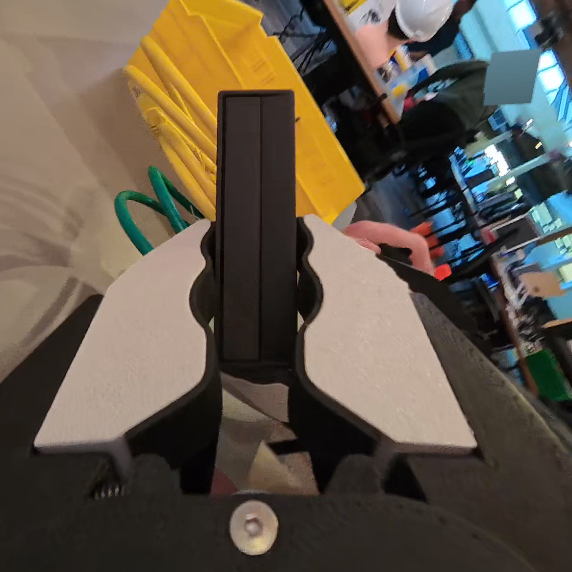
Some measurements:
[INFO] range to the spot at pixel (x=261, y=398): 21.0 cm.
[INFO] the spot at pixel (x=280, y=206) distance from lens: 11.3 cm.
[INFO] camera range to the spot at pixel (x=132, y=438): 6.4 cm.
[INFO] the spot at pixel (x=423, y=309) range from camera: 9.1 cm.
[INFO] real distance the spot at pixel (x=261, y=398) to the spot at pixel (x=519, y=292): 378.4 cm.
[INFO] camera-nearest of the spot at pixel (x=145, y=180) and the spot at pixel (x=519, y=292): The spot at pixel (x=145, y=180).
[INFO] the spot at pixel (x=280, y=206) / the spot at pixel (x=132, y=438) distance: 7.2 cm.
